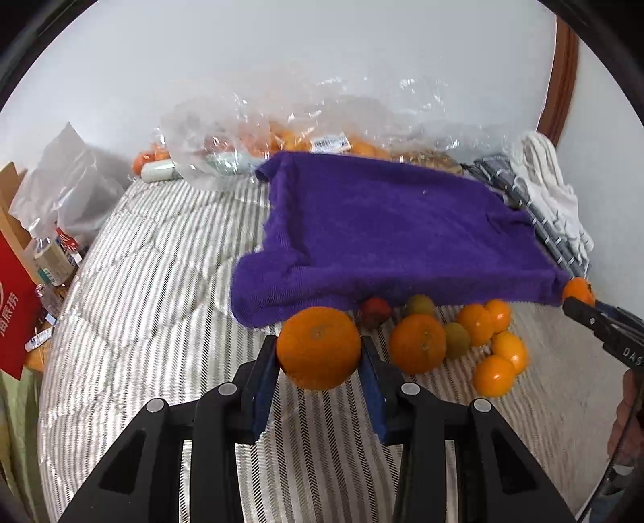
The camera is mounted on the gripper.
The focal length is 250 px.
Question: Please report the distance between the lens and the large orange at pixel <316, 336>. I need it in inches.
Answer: 3.9 inches

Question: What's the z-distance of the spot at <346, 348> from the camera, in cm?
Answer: 10.1 centimeters

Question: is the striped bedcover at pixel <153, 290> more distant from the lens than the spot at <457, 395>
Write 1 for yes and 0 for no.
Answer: 1

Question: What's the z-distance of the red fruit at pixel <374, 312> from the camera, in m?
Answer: 0.168 meters

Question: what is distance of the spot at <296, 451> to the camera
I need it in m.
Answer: 0.119 meters

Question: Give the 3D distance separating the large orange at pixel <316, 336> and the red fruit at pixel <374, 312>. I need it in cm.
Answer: 7.9 centimeters

